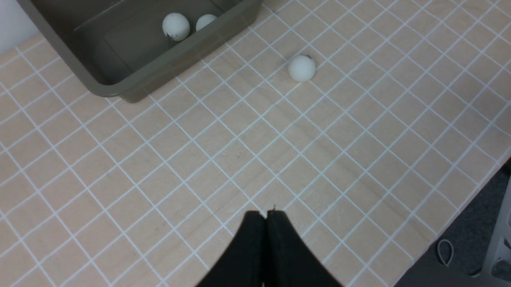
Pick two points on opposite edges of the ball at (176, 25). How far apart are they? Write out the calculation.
Physical size ≈ 3.8 cm
Edge pixels: (166, 36), (185, 17)
Apparent size = √((185 - 166)² + (36 - 17)²) = 27 px
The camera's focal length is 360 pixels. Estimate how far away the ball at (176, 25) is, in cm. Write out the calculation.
Distance from the camera = focal length · physical size / apparent size = 360 · 3.8 / 27 = 50.7 cm
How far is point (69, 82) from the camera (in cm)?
52.7
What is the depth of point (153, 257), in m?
0.44
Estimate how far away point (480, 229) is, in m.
1.27
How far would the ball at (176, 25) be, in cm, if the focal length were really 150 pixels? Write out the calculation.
Distance from the camera = focal length · physical size / apparent size = 150 · 3.8 / 27 = 21.1 cm
